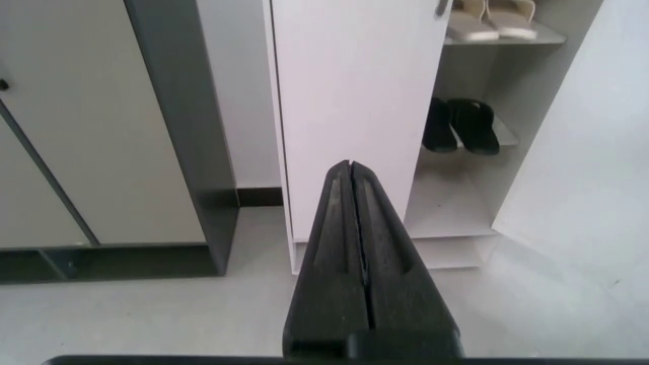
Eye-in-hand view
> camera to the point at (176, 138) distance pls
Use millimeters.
~585mm.
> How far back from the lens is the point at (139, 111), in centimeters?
~54.2cm.
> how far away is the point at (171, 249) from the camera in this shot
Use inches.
~34.7in.
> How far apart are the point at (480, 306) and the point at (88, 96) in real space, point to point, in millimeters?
~924mm.
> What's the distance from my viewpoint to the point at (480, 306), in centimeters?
~82.2cm.
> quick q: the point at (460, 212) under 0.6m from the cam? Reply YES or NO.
NO.
